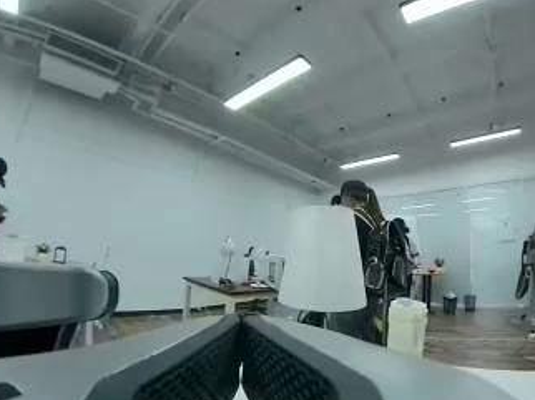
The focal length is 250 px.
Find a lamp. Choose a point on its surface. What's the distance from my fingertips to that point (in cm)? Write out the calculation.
Where the fingertips would meet: at (229, 302), depth ≈ 10.7 cm
Lamp: at (323, 258), depth ≈ 37.9 cm
Ahead = object depth − fingertip depth = 37.9 − 10.7 = 27.2 cm
Right of the fingertips ≈ 13.0 cm
Down from the fingertips ≈ 6.3 cm
Straight-line distance = √(ahead² + right² + down²) = √(27.2² + 13.0² + 6.3²) = 30.8 cm
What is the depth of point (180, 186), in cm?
378.3
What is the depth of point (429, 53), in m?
2.759
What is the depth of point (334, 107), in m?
4.305
